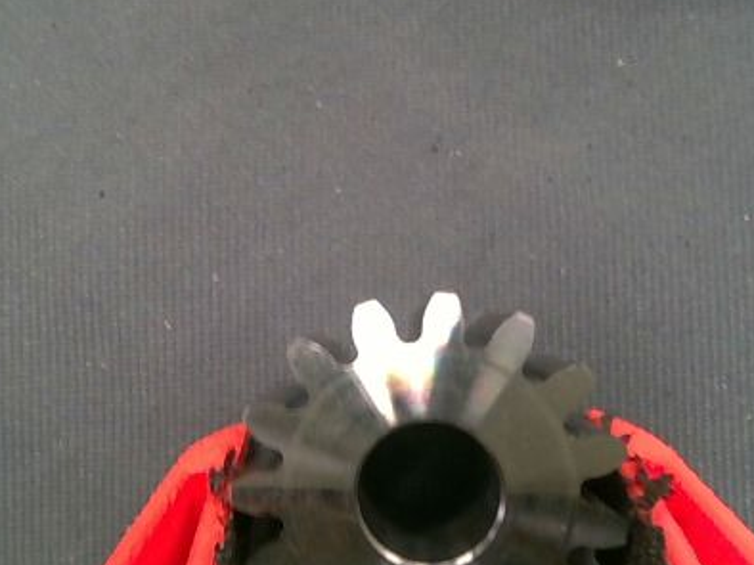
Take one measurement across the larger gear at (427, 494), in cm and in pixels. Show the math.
Actual size ≈ 3.6 cm
Opposite edges: (234, 500), (580, 491)
Size in pixels = √((580 - 234)² + (500 - 491)²) = 346 px
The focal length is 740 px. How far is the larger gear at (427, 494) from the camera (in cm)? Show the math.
Distance from the camera = focal length × actual size / size in pixels = 740 × 3.6 / 346 = 7.7 cm
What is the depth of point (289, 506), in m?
0.075
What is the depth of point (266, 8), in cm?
10.4
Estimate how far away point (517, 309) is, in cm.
10.0
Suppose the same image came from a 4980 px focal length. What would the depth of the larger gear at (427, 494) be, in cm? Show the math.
Distance from the camera = focal length × actual size / size in pixels = 4980 × 3.6 / 346 = 51.8 cm
